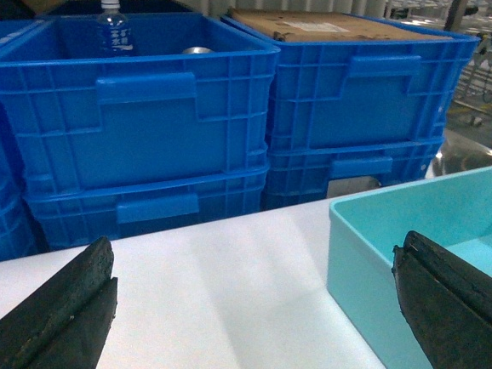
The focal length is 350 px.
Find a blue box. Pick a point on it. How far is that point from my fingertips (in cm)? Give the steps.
Where the fingertips would meet: pixel (255, 250), depth: about 10.0 cm
Blue box: pixel (163, 114), depth: about 39.7 cm
Forward = object depth - fingertip depth = 39.7 - 10.0 = 29.7 cm
Right of the fingertips: about -8.0 cm
Down from the fingertips: about -9.0 cm
Distance = sqrt(forward^2 + right^2 + down^2) = sqrt(29.7^2 + (-8.0)^2 + (-9.0)^2) = 32.0 cm
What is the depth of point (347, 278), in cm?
30.6
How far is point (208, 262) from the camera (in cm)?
39.4
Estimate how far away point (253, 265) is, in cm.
39.0
